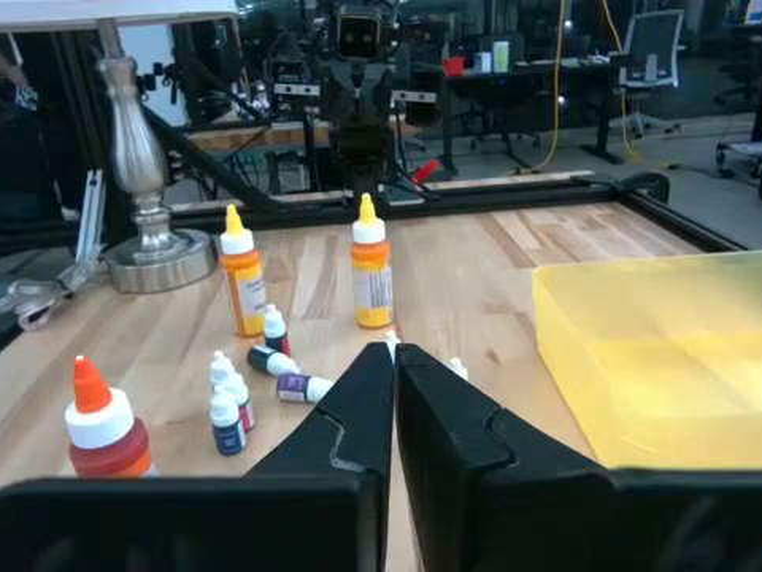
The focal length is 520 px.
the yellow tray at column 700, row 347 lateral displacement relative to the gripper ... 26.5 cm right
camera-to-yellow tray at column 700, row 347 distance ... 40.2 cm
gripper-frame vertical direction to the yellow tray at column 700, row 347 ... down
